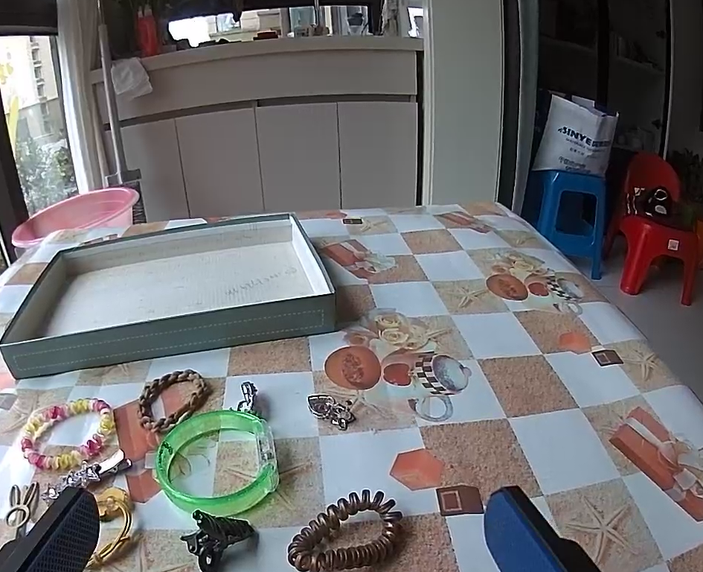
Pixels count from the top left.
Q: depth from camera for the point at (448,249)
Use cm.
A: 53.3 cm.
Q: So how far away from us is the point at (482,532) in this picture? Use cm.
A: 21.1 cm.
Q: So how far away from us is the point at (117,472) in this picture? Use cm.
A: 23.7 cm.
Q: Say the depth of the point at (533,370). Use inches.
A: 13.2 in.
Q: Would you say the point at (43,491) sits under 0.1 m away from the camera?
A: No.
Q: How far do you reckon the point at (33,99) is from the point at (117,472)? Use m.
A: 1.596 m.
